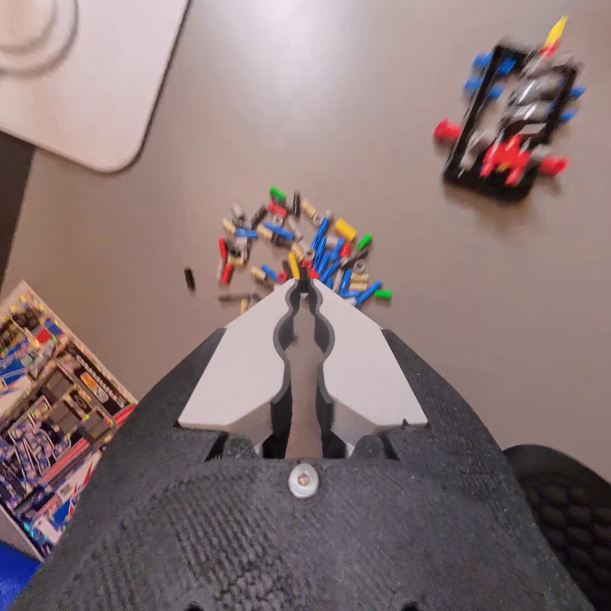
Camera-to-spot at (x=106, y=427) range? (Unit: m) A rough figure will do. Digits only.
0.22
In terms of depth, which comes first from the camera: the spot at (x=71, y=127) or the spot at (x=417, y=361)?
spot at (x=417, y=361)
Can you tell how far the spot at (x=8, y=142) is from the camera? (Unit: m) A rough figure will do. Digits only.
0.20
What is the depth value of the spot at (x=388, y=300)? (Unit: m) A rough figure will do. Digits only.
0.19
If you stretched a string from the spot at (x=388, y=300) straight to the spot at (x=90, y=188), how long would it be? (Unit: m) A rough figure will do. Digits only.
0.25
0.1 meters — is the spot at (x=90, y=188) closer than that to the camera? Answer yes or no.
no
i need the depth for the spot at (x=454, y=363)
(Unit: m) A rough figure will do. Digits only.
0.19
